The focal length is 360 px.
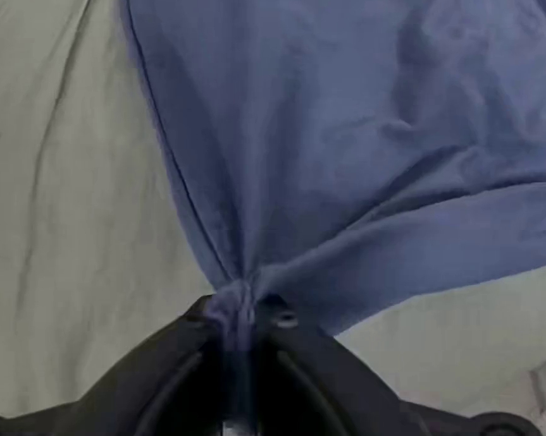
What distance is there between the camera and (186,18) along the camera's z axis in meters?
0.206

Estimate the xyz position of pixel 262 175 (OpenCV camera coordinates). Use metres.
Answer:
(-0.006, -0.022, 0.188)

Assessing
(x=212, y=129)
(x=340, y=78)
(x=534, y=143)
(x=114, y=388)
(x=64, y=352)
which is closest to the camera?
(x=114, y=388)

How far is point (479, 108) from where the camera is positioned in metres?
0.248

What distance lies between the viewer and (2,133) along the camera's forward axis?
170 millimetres

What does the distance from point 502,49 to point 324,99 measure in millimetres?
217

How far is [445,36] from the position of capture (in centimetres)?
26.2

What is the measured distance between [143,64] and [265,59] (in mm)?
77

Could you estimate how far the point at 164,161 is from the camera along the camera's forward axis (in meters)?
0.187

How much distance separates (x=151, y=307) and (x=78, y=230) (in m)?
0.055

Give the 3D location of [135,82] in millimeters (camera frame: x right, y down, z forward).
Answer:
(-84, -81, 196)

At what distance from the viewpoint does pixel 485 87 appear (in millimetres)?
258

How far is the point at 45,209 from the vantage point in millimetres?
168

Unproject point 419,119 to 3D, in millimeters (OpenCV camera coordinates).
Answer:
(102, -65, 230)

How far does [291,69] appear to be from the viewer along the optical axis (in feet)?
0.694

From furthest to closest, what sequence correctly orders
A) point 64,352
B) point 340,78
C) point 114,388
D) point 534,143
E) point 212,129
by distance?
point 534,143 → point 340,78 → point 212,129 → point 64,352 → point 114,388

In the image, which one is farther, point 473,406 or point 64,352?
point 473,406

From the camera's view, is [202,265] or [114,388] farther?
[202,265]

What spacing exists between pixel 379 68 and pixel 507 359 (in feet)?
0.737

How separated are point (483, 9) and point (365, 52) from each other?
0.632 ft

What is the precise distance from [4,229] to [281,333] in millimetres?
163

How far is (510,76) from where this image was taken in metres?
0.270

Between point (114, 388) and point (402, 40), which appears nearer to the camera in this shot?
point (114, 388)
